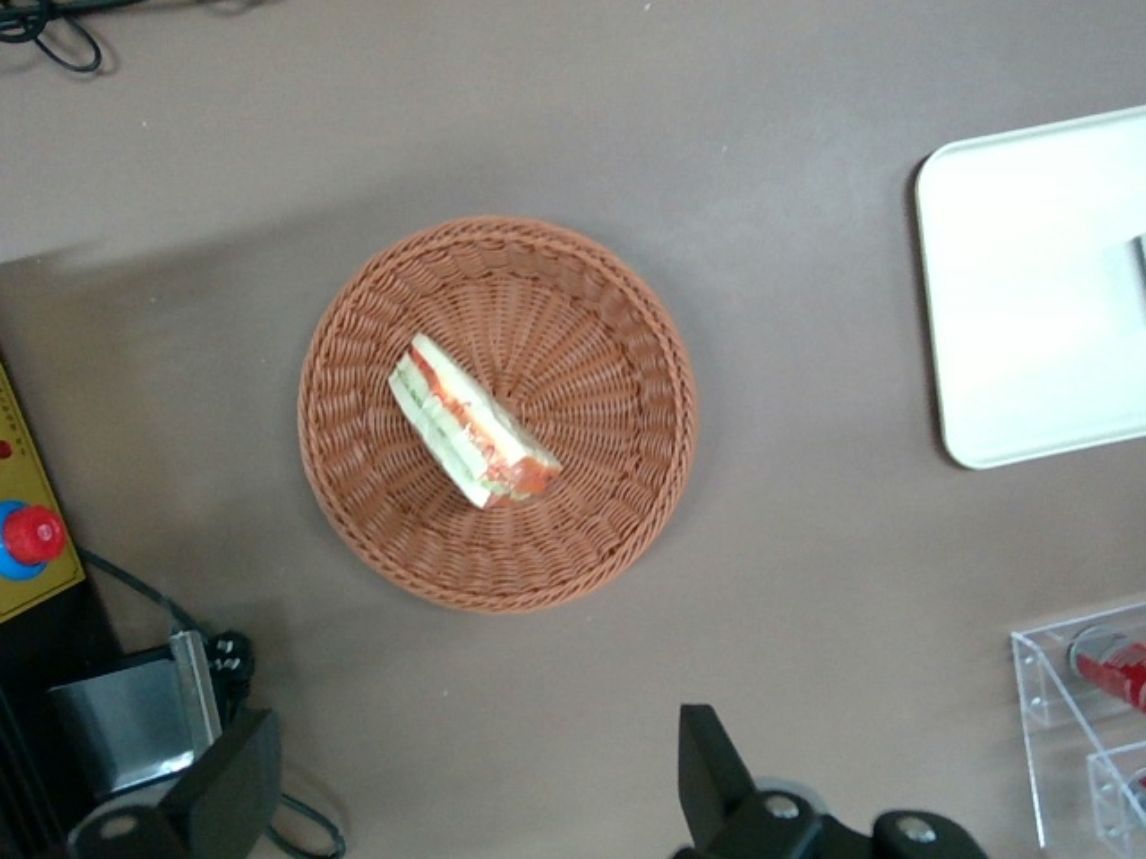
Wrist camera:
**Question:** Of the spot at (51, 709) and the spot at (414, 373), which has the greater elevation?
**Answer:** spot at (51, 709)

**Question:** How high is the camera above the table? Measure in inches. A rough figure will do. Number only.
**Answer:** 22

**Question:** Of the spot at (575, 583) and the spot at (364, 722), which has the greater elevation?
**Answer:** spot at (575, 583)

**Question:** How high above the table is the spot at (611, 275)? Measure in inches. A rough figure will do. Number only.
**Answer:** 2

